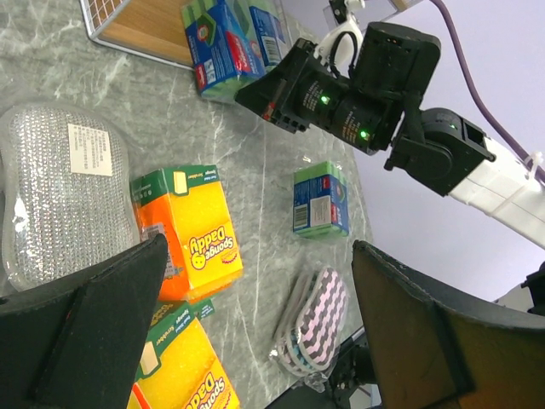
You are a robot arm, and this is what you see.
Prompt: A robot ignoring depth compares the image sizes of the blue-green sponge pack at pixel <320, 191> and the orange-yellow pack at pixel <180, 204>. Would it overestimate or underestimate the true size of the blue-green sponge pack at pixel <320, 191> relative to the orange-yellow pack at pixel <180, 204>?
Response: underestimate

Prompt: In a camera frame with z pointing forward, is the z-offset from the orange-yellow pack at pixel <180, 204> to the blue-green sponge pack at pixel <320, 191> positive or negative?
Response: positive

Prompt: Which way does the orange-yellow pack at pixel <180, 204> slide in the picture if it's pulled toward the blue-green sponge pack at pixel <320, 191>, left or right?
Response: right

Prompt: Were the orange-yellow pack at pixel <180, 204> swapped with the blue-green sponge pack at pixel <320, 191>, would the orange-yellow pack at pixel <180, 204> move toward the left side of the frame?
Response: no

